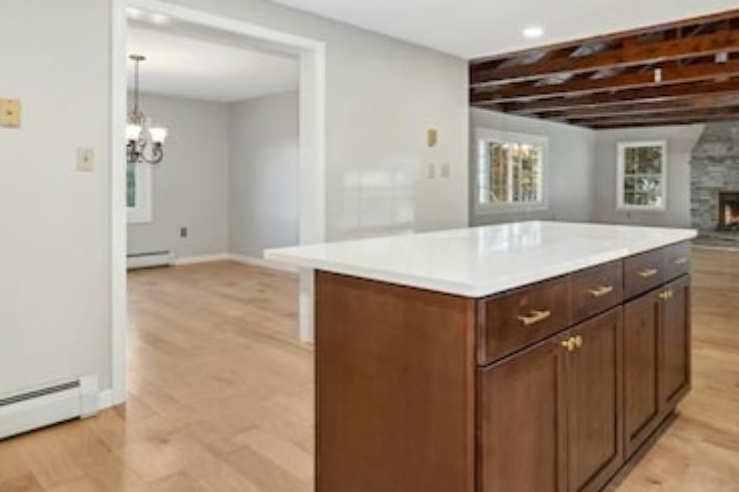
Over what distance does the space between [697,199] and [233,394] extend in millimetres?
9737

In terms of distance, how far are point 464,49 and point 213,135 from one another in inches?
183

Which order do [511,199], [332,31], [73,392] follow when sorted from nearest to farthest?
1. [73,392]
2. [332,31]
3. [511,199]

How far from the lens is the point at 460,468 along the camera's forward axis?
1433 mm

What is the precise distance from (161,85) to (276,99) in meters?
1.42

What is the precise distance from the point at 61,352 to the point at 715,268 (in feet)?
24.5

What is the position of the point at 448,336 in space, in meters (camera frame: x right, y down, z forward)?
(0.21, 0.23, 1.42)

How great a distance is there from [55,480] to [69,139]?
1.52 meters

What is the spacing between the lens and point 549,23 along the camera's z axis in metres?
3.91

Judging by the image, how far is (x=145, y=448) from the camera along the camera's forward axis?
253 cm

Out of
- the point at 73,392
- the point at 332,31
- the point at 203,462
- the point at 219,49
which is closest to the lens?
the point at 203,462

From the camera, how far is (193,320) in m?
4.68

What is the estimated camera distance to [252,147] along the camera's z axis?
7796 mm

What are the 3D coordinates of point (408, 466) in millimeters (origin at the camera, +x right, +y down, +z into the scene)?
(114, 601, 1564)

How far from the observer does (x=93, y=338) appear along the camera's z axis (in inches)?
115

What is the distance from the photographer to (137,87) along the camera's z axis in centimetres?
672

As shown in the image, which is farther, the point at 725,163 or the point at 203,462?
the point at 725,163

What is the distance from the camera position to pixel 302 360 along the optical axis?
3659 millimetres

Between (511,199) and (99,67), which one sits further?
(511,199)

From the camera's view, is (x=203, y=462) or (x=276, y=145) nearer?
(x=203, y=462)

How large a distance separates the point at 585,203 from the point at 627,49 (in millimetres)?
6458

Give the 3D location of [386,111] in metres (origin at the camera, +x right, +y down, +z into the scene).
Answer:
(0.15, -1.12, 4.33)

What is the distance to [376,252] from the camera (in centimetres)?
187
